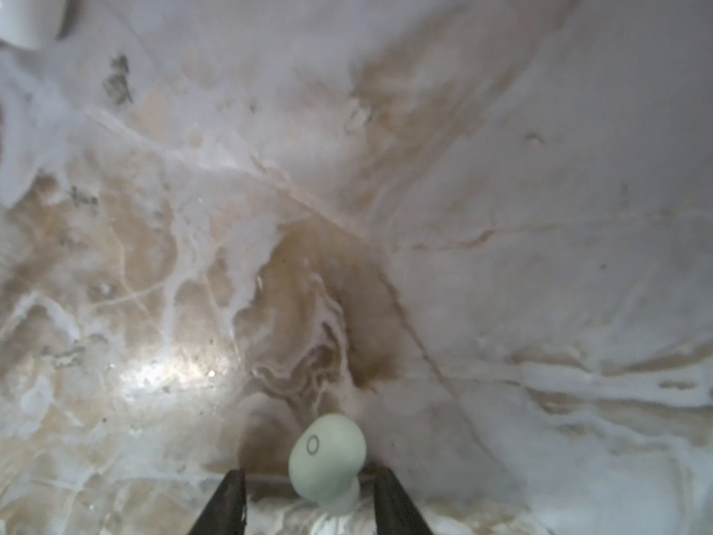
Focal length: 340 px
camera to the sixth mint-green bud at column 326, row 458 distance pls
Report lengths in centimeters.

about 8.8 cm

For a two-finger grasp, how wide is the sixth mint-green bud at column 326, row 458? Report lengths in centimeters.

about 2.0 cm

